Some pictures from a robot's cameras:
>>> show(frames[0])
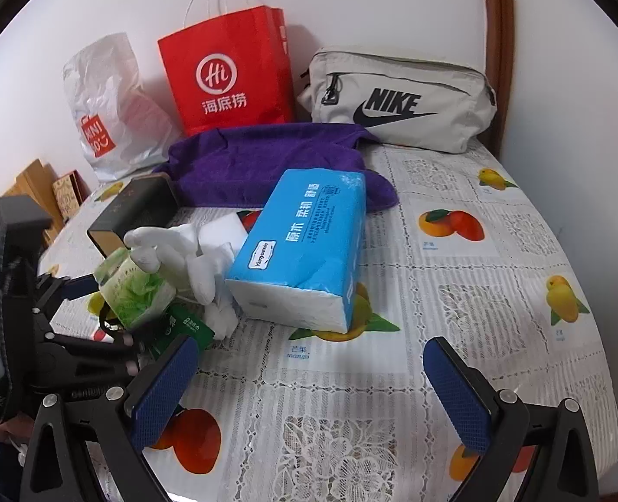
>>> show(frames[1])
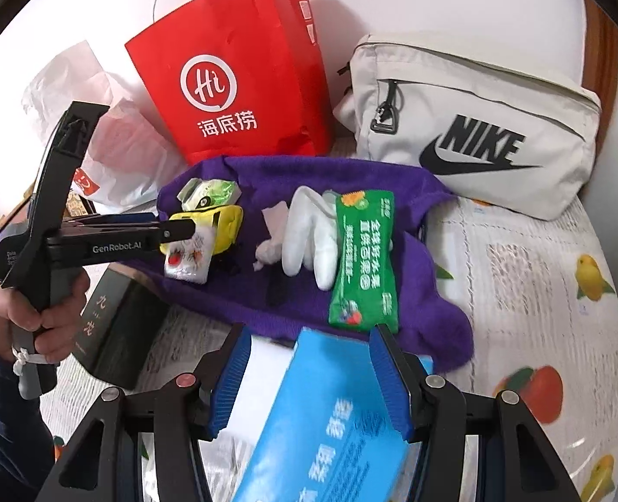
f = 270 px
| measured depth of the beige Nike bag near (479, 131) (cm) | 21 |
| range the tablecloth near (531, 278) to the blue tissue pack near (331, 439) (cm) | 24 |
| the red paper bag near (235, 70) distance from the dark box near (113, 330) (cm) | 31 |
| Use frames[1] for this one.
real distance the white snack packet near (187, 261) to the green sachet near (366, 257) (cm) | 18 |
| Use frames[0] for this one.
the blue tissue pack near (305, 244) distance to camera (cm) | 20 |
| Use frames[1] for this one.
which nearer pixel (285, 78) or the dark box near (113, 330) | dark box near (113, 330) |
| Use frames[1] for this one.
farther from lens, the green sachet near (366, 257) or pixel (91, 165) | pixel (91, 165) |
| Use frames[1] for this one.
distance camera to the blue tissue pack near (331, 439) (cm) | 12 |
